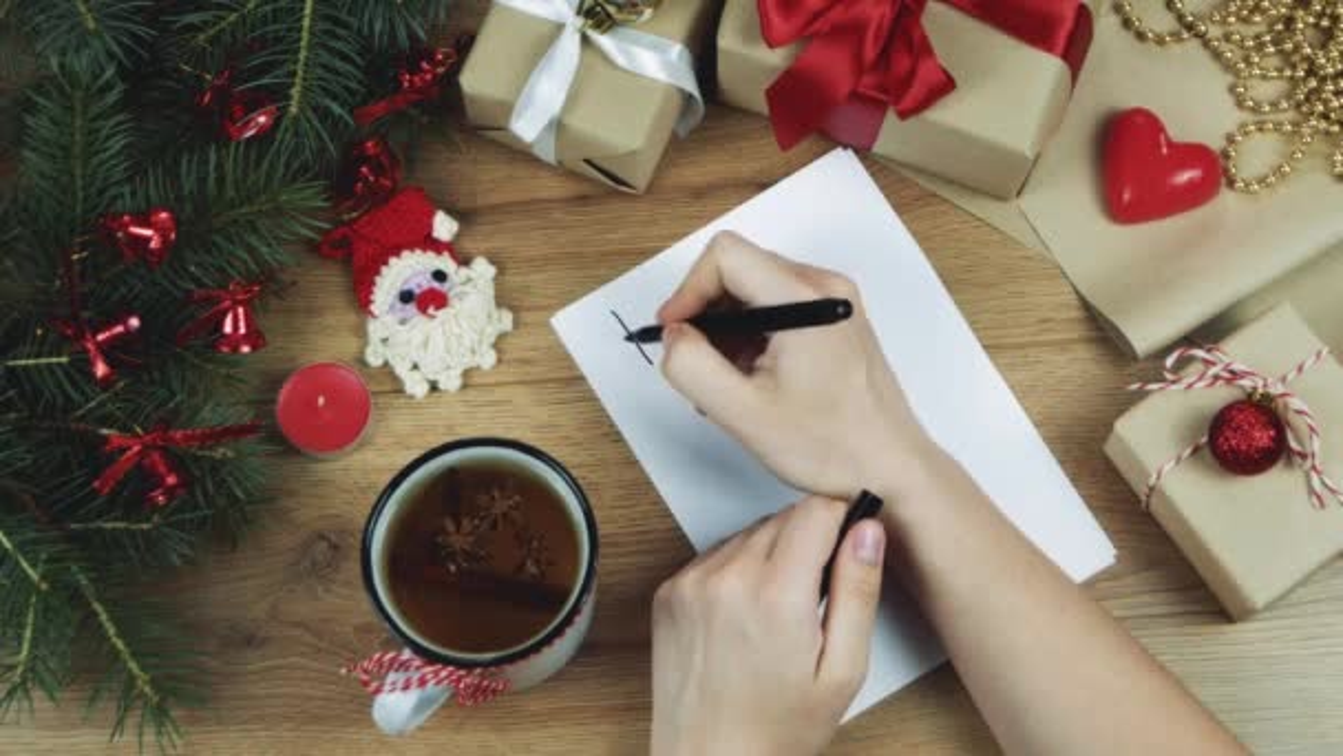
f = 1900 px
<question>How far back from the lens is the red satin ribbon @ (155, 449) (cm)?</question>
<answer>81.5</answer>
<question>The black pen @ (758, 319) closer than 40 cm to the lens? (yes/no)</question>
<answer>no</answer>
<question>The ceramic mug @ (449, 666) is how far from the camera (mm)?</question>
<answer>768</answer>
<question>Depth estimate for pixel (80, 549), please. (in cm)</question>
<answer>81.1</answer>
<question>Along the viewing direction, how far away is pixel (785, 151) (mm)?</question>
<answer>914</answer>
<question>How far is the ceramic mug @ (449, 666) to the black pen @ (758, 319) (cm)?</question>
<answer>19.0</answer>
